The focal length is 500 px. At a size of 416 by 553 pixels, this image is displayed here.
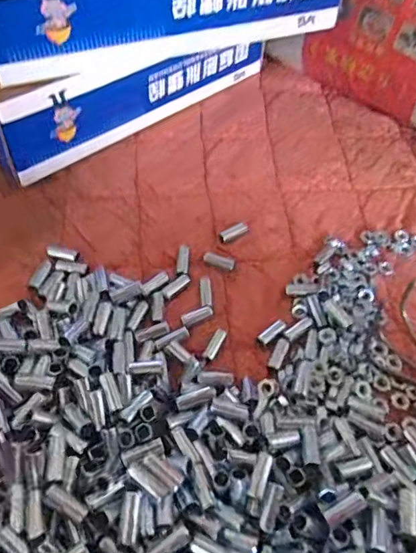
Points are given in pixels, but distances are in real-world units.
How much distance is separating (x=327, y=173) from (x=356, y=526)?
0.404 meters

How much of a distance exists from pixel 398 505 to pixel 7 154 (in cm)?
49.9

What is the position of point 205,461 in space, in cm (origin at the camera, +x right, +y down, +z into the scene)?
(-0.2, 15.0, 40.9)

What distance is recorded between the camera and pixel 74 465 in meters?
0.391

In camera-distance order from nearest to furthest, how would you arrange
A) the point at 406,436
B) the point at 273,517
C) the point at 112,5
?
1. the point at 273,517
2. the point at 406,436
3. the point at 112,5

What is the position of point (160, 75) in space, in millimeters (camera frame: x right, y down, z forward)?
(-58, -247, 604)

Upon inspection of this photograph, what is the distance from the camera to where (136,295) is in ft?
1.657

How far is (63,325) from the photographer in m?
0.472

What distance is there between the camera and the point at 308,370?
1.509 feet

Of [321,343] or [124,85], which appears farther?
[124,85]

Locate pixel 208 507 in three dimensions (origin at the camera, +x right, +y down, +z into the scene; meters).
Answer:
(0.001, 0.173, 0.377)

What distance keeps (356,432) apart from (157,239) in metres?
0.285

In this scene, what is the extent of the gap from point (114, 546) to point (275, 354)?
212mm

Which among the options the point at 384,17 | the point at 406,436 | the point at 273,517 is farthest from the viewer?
the point at 384,17

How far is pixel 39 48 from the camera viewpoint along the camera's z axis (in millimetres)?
495

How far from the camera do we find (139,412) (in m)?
0.414

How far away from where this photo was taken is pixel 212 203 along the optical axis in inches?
23.13

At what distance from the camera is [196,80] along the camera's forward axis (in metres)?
0.649

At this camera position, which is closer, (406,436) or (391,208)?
(406,436)

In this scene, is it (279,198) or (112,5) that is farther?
(279,198)

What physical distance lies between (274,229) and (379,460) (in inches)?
10.52

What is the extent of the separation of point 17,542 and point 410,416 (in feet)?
1.099

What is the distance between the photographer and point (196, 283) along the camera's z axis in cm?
52.4
